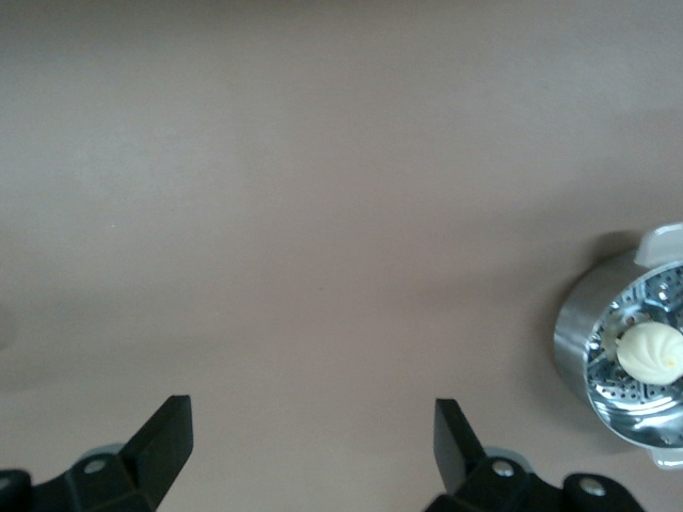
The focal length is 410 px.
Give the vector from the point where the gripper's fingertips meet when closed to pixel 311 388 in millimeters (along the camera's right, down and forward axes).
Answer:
(-35, 122, 407)

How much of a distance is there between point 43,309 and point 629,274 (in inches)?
29.09

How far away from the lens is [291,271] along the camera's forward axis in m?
0.536

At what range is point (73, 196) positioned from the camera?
1.701 ft

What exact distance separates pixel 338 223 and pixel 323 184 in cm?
5.2

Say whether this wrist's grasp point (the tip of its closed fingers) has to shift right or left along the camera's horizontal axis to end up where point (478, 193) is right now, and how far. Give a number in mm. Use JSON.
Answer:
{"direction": "right", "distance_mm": 178}

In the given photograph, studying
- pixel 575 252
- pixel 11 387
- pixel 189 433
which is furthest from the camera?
pixel 11 387

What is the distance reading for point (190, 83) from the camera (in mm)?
489

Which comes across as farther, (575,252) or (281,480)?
(281,480)

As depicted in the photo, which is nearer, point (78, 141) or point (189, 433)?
point (189, 433)

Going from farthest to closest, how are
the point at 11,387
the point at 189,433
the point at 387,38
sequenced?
the point at 11,387 > the point at 387,38 > the point at 189,433

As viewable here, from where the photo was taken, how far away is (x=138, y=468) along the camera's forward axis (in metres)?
0.113

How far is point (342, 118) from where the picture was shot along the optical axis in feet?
1.627

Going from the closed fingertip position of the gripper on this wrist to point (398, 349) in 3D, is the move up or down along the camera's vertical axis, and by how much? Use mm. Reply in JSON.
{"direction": "down", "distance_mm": 64}

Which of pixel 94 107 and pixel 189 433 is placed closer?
pixel 189 433

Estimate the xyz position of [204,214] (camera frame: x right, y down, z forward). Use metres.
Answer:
(-0.177, -0.054, 0.522)

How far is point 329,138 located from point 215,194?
159mm

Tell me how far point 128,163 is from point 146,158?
24 millimetres

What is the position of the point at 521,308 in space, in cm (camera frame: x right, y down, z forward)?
(23.4, 6.8, 54.4)

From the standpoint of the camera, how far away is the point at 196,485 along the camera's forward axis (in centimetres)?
60.6

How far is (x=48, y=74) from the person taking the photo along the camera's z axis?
48.8 centimetres

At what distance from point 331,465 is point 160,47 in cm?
59.5

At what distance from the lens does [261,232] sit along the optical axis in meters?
0.525

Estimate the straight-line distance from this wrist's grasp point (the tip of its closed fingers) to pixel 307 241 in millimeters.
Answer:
374

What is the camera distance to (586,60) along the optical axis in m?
0.480

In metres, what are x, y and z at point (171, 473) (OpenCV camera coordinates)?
(-0.056, 0.070, 0.133)

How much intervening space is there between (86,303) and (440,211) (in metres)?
0.481
